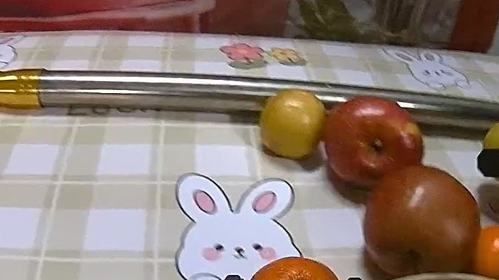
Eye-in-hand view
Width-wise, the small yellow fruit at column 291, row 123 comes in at 0.041 m.
